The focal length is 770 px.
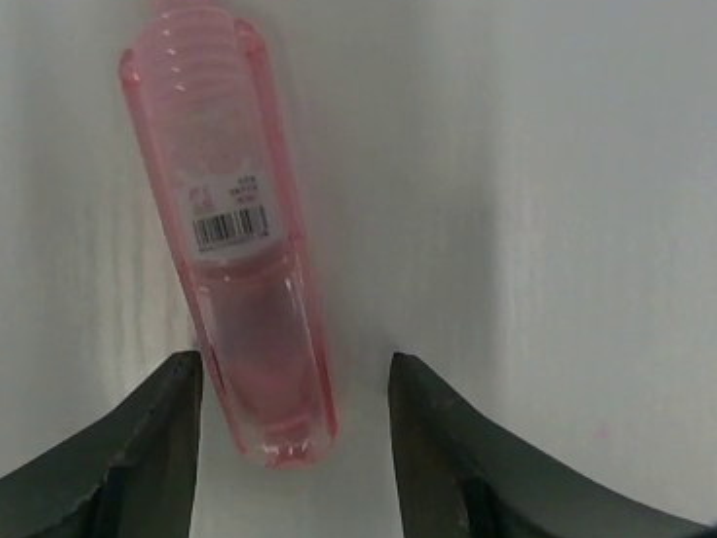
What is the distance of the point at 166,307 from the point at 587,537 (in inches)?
4.06

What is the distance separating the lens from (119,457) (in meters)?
0.09

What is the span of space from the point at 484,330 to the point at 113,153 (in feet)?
0.26

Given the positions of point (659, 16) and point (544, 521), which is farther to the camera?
point (659, 16)

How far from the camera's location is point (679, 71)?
144 millimetres

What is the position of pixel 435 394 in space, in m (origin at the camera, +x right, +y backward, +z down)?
(0.012, -0.119, 0.019)

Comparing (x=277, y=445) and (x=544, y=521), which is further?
(x=277, y=445)

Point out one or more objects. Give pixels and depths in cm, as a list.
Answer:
- small white label [228,213]: 13.4 cm
- pink tube [209,114]: 13.1 cm

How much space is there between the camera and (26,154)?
0.14 metres

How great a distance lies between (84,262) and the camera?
0.15 metres

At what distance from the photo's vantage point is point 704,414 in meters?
0.15

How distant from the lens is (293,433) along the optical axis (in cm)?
14.9

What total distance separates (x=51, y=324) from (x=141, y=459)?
0.225ft

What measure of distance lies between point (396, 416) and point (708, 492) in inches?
2.66

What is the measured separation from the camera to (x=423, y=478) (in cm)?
10.9

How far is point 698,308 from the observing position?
0.492ft

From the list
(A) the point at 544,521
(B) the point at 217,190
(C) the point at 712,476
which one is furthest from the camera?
(C) the point at 712,476

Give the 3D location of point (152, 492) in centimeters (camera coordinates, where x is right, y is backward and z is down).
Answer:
(-2.7, -9.7, 2.9)
